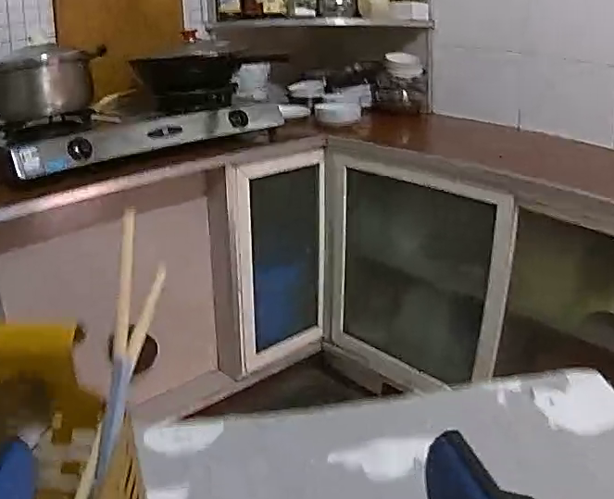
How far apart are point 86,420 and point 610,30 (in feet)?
5.454

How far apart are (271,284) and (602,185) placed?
88.2 cm

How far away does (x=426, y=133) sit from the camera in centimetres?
154.7

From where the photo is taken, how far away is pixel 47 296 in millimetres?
1109

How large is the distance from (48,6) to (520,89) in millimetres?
1434

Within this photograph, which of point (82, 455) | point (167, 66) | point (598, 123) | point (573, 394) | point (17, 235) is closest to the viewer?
point (82, 455)

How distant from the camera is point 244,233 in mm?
1410

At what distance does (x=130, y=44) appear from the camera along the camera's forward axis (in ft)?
5.289

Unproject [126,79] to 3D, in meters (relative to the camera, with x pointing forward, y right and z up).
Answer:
(1.631, -0.539, 0.529)

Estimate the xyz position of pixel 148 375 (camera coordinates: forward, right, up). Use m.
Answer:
(1.384, -0.398, -0.320)

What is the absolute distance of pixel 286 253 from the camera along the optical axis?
1.539 meters

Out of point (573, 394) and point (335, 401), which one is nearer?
point (573, 394)

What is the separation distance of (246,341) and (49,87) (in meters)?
0.822

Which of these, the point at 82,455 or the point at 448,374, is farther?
the point at 448,374

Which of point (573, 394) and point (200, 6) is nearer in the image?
point (573, 394)

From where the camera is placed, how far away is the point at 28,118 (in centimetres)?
114.8

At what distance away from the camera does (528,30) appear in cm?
157.3

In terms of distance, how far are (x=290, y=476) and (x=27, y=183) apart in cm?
98.3

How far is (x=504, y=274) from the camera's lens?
1.238 meters

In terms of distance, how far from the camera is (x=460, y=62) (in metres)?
1.783

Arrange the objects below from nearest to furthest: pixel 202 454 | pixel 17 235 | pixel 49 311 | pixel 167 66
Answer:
pixel 202 454, pixel 17 235, pixel 49 311, pixel 167 66

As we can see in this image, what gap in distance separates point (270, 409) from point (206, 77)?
91.9 centimetres

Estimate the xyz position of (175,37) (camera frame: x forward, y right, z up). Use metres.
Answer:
(1.718, -0.406, 0.689)
